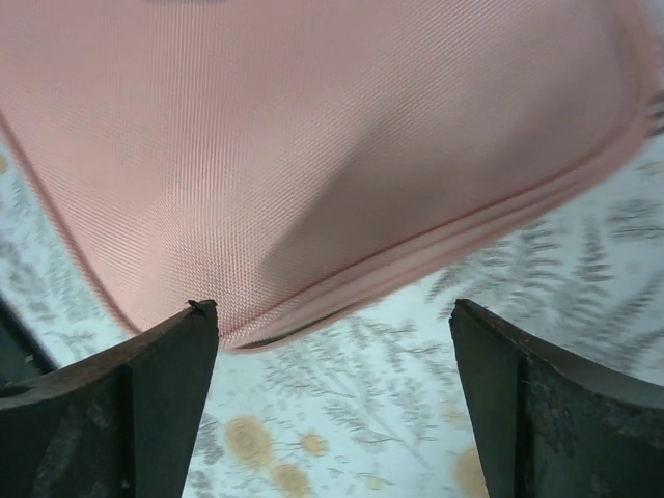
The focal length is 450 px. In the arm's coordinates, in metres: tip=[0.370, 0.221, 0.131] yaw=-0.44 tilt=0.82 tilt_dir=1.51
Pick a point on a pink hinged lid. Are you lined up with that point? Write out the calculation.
Pink hinged lid: at (278, 150)
Where the gripper would land if lowered straight down: (415, 258)
Offset right in the image ≈ -0.029 m
Offset up in the image ≈ 0.055 m
Image right, in the arm's axes = (cos(yaw), sin(yaw)) = (cos(-0.44), sin(-0.44)) = (0.905, -0.426)
Image up, in the arm's axes = (-sin(yaw), cos(yaw)) = (0.426, 0.905)
Move = offset right * image right + offset up * image up = -0.029 * (0.905, -0.426) + 0.055 * (0.426, 0.905) = (-0.003, 0.062) m
New position = tip + move = (0.370, 0.221) + (-0.003, 0.062) = (0.367, 0.283) m
Distance to move = sqrt((-0.003)^2 + 0.062^2) = 0.062 m
Lined up (within 0.02 m)? 0.062 >= 0.02, so no
